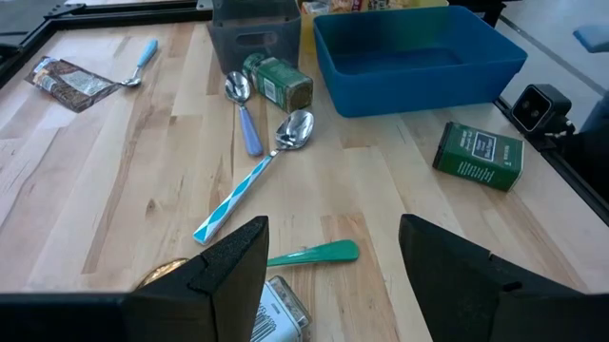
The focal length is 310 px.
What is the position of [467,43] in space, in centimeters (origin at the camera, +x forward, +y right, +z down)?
(47.5, 25.0, -20.4)

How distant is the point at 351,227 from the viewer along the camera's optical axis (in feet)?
0.968

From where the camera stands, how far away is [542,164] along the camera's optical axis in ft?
1.147

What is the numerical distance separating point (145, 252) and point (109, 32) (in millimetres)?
528

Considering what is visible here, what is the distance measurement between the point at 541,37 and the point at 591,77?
580mm

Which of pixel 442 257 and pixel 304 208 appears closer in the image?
pixel 442 257

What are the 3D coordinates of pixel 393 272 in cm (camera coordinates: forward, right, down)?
(26.4, 7.4, 8.5)

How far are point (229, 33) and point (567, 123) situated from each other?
437 millimetres

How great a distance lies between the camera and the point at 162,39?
22.65 inches

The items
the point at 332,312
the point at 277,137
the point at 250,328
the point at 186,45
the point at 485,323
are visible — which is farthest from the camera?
the point at 186,45

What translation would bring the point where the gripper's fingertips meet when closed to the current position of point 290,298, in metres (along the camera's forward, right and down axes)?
(0.102, -0.021, 0.067)

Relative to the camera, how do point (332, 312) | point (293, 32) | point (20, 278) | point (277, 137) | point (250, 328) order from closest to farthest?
point (250, 328), point (332, 312), point (20, 278), point (277, 137), point (293, 32)

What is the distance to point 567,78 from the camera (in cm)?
203.6

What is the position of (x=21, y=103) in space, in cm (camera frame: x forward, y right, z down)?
(44.0, -41.2, -10.2)

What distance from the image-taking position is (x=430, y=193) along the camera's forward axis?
32.3cm

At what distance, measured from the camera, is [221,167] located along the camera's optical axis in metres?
0.350

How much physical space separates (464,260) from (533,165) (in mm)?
358

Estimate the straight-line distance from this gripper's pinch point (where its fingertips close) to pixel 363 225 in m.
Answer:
0.195

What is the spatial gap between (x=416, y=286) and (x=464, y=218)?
0.241 metres

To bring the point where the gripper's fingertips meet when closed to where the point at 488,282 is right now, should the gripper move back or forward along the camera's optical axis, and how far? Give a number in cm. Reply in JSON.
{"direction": "back", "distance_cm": 4.7}

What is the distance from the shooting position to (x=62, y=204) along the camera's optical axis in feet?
1.040

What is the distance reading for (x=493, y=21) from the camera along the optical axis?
2.294ft

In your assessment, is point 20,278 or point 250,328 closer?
point 250,328

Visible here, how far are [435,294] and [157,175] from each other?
1.088 ft

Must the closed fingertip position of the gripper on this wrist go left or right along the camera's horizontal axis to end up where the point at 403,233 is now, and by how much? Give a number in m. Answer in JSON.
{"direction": "right", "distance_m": 0.022}

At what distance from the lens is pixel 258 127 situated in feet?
1.306
